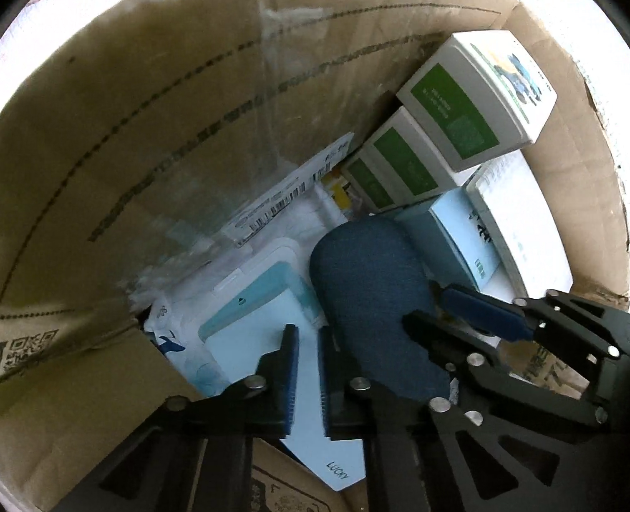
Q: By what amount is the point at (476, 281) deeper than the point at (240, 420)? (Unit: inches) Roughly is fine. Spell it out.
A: Four inches.
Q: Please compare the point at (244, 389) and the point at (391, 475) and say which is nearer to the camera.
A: The point at (391, 475).
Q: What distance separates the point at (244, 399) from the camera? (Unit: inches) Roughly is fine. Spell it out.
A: Three inches.
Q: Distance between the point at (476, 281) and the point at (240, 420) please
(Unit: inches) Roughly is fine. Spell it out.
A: Seven inches.
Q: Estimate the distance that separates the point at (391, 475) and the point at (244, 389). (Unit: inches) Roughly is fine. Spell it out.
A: Two inches.
